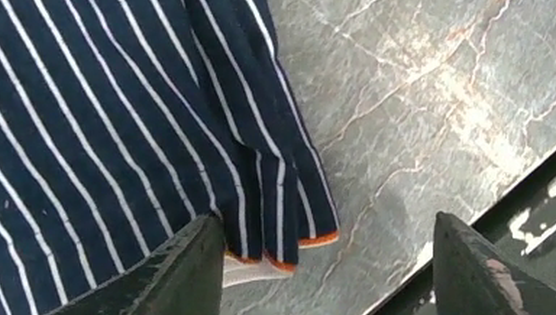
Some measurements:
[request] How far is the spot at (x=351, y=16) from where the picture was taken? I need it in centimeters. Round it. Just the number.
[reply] 16
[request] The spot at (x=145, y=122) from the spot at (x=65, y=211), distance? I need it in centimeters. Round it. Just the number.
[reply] 3
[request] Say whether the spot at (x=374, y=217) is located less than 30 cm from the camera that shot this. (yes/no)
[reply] Yes
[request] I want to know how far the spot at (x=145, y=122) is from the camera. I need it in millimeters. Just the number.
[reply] 166
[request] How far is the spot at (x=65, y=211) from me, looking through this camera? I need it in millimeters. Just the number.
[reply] 168
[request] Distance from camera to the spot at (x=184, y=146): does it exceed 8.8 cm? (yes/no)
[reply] Yes
